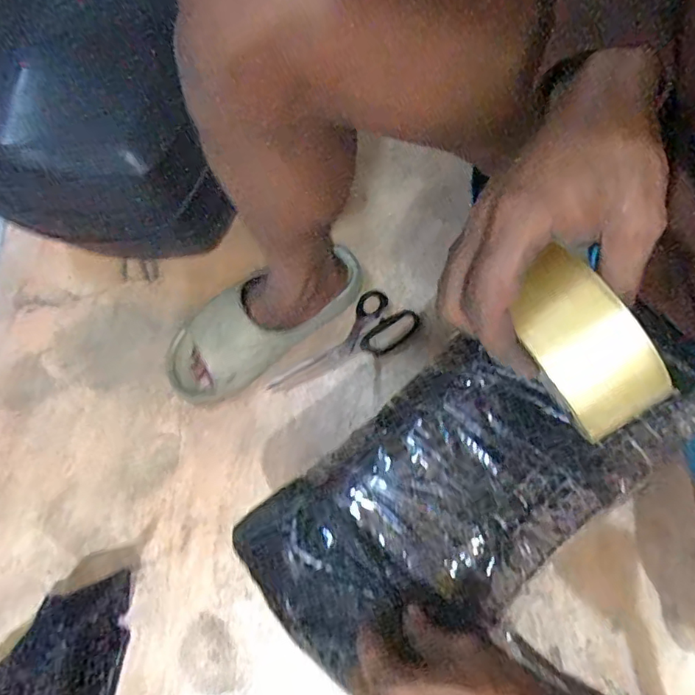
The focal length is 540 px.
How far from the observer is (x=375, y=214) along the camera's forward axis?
765mm

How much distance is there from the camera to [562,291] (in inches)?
10.62

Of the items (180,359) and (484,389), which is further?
(180,359)

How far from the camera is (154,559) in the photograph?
698 millimetres

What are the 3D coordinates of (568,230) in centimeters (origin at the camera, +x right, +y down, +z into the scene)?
(10.7, -5.6, 25.9)

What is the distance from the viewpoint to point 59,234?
2.247ft

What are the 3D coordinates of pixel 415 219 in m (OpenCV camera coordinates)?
(0.097, -0.182, 0.762)

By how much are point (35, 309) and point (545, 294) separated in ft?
2.566

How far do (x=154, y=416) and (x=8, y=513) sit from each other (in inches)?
9.12

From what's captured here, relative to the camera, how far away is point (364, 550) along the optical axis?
402 mm

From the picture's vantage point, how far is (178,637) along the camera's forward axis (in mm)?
677

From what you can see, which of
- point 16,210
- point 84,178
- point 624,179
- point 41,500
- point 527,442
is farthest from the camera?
point 41,500

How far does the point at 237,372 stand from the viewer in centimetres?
71.9

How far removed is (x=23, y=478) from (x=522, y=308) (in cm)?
73.9

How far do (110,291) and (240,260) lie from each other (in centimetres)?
19.8

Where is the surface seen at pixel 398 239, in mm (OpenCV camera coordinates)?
(73, -153, 763)

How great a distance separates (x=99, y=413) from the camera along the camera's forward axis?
0.755 metres

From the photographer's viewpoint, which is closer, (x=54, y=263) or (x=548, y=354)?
(x=548, y=354)

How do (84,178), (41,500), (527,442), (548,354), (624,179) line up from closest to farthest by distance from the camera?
(624,179), (548,354), (527,442), (84,178), (41,500)

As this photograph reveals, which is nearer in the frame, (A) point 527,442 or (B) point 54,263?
(A) point 527,442

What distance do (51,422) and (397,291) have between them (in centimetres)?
51.6

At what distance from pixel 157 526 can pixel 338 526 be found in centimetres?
39.3

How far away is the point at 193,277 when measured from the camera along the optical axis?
0.797 metres
